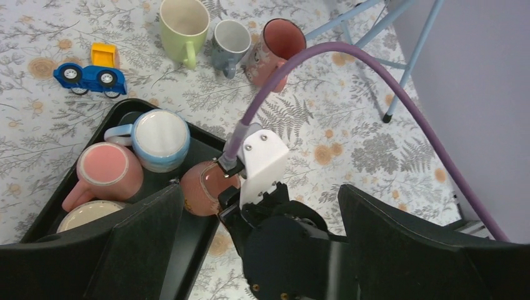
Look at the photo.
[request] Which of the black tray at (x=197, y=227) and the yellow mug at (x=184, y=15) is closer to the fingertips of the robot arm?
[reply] The nearer one: the black tray.
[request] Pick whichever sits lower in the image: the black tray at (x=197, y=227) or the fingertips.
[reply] In the image, the black tray at (x=197, y=227) appears lower than the fingertips.
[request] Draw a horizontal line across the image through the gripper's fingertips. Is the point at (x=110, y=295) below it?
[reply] Yes.
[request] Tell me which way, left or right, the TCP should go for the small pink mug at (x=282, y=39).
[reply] I'd say right.
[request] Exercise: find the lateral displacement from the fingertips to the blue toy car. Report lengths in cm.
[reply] 26.3 cm to the left, more or less.
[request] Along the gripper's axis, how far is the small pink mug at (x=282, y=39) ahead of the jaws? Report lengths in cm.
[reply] About 42.1 cm, forward only.
